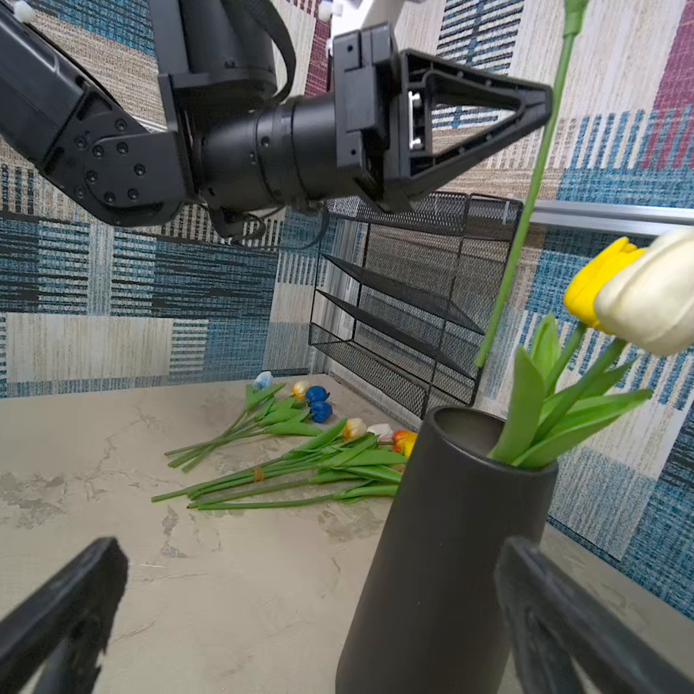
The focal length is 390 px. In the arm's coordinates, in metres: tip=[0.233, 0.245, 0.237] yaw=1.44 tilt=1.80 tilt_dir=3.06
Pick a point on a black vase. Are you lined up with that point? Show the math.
Black vase: pixel (427, 639)
Spot straight below the gripper: below the image
Error right in the image ≈ 0.087 m
Error up in the image ≈ 0.091 m
Image right, in the arm's axes = (cos(yaw), sin(yaw)) = (cos(1.44), sin(1.44)) = (0.130, 0.991)
Image up, in the arm's axes = (-sin(yaw), cos(yaw)) = (-0.991, 0.130)
Move = error right × image right + error up × image up = 0.087 × (0.130, 0.991) + 0.091 × (-0.991, 0.130) = (-0.079, 0.098) m
Goal = tip + move = (0.233, 0.245) + (-0.079, 0.098) = (0.154, 0.343) m
Length of the move = √((-0.079)² + 0.098²) = 0.126 m
Lined up (within 0.02 m)? 0.126 ≥ 0.02, so no
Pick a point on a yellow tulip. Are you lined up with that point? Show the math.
Yellow tulip: pixel (620, 254)
Spot straight below the gripper: below the image
Error right in the image ≈ 0.141 m
Error up in the image ≈ 0.117 m
Image right, in the arm's axes = (cos(yaw), sin(yaw)) = (cos(1.44), sin(1.44)) = (0.130, 0.991)
Image up, in the arm's axes = (-sin(yaw), cos(yaw)) = (-0.991, 0.130)
Move = error right × image right + error up × image up = 0.141 × (0.130, 0.991) + 0.117 × (-0.991, 0.130) = (-0.098, 0.155) m
Goal = tip + move = (0.233, 0.245) + (-0.098, 0.155) = (0.135, 0.400) m
Length of the move = √((-0.098)² + 0.155²) = 0.183 m
Lined up (within 0.02 m)? 0.183 ≥ 0.02, so no
